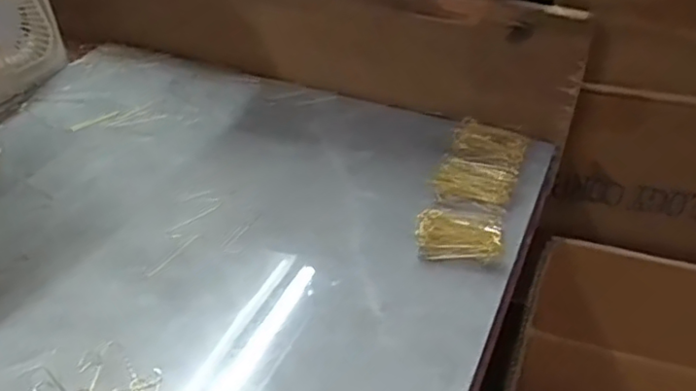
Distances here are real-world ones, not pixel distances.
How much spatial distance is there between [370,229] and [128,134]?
306 mm

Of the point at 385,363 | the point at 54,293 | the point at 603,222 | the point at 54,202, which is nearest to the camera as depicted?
the point at 385,363

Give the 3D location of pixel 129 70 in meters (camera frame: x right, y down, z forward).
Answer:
(-0.282, -0.161, 0.828)

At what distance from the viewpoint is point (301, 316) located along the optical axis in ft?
1.647

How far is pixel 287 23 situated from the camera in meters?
0.739

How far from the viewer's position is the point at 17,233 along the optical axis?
585mm

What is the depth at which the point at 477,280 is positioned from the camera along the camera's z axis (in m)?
0.539

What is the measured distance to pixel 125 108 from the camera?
75.7 cm

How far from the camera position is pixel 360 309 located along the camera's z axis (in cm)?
51.4

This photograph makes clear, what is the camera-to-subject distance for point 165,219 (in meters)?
0.600

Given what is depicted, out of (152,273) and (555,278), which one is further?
(555,278)

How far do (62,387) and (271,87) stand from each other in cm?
43.8

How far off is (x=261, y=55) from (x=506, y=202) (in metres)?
0.374

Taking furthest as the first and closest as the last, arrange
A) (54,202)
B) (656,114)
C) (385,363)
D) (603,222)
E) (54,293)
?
(603,222), (656,114), (54,202), (54,293), (385,363)

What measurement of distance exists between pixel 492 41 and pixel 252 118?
10.82 inches

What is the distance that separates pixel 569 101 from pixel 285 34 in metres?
0.329

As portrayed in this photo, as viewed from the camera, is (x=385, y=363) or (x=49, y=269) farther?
(x=49, y=269)

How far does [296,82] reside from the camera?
31.53 inches

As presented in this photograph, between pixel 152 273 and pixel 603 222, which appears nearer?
pixel 152 273

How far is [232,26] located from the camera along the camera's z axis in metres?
0.798

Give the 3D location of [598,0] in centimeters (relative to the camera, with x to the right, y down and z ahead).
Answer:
(27.7, -21.6, 70.9)

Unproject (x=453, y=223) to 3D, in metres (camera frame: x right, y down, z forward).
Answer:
(0.094, 0.025, 0.568)

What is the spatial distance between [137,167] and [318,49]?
0.246 meters
